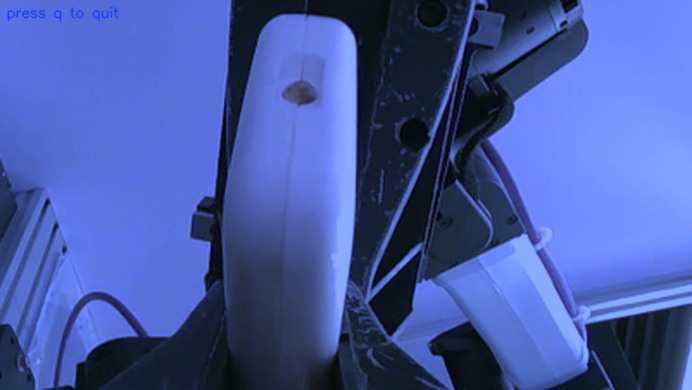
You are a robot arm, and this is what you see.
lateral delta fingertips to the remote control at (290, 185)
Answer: 0.2 centimeters right
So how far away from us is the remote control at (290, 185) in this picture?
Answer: About 8.6 centimeters
